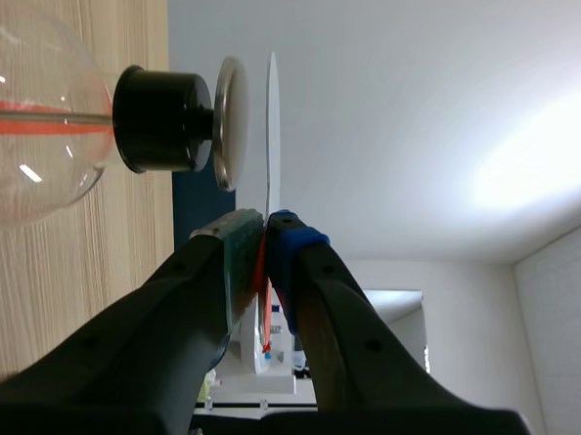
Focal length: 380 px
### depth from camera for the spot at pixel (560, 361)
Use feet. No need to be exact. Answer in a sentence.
That's 7 feet.

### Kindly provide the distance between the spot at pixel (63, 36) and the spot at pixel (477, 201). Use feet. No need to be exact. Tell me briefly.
Roughly 7 feet.

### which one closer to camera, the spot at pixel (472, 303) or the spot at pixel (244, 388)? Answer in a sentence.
It looks like the spot at pixel (244, 388) is nearer.

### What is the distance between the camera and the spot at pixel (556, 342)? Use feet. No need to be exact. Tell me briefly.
Around 7 feet.

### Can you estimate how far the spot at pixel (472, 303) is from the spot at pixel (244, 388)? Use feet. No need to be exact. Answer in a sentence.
The distance is about 5 feet.

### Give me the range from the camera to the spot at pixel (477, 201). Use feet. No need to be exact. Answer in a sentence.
It's roughly 6 feet from the lens.

